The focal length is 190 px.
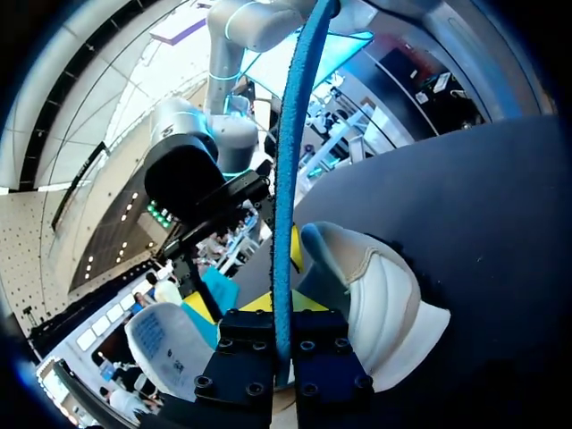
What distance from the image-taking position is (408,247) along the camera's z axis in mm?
179

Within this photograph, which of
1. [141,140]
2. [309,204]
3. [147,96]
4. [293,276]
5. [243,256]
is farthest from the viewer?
[141,140]

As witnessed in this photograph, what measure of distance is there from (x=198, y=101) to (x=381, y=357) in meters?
6.256

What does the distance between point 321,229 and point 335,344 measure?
2.33 inches

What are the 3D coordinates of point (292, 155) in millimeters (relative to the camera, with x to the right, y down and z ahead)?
(3, -22, 63)

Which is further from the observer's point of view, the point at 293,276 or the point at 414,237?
the point at 293,276

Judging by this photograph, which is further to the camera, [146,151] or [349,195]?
[146,151]

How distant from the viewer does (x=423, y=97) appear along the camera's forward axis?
1.145 m

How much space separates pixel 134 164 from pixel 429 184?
6.233 metres

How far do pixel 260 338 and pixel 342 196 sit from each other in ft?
1.553

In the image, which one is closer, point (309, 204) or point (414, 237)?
point (414, 237)

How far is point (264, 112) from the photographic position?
15.952 ft

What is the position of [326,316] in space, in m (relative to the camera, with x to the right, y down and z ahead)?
(0.020, 0.045, 0.078)

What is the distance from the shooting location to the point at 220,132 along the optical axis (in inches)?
11.28

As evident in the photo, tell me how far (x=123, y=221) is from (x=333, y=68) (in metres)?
7.356

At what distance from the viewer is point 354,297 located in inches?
3.07

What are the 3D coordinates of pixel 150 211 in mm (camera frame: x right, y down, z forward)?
(-4981, -286, 5769)

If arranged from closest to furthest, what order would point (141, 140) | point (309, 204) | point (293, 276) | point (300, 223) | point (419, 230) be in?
1. point (419, 230)
2. point (293, 276)
3. point (300, 223)
4. point (309, 204)
5. point (141, 140)

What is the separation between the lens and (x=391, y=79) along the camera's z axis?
1.127 meters

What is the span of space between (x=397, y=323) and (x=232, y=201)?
0.167m

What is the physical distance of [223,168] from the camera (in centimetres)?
33.6

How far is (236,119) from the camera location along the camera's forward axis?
314 mm

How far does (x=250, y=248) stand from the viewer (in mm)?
2644
